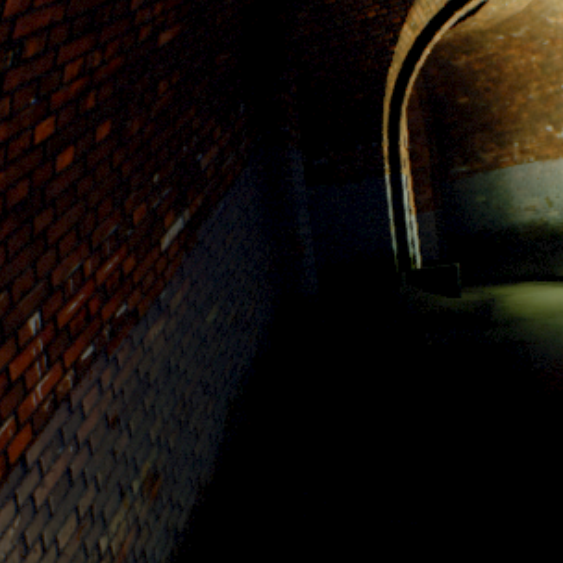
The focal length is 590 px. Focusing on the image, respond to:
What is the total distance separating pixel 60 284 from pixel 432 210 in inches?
467

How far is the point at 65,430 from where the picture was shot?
2684 millimetres

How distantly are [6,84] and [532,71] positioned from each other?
1203 centimetres

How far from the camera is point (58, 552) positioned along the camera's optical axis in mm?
2549

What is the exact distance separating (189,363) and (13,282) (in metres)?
1.45

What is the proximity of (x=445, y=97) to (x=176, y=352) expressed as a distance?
11472mm

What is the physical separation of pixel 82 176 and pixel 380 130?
7316mm

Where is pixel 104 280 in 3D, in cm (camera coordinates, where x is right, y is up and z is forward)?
(-89, -1, 304)

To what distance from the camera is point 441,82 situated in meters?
13.1

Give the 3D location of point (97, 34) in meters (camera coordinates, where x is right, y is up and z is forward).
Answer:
(-0.80, 1.07, 2.77)

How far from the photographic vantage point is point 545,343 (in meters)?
6.27

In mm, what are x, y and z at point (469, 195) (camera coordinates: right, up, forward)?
(4371, 1914, 13798)

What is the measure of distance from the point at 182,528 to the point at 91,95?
2402 mm

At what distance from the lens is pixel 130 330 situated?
3210 mm

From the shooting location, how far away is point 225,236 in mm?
4355

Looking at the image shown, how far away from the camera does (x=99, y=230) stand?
302 centimetres

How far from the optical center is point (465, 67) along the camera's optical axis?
1266 centimetres

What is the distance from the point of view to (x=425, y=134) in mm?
13355
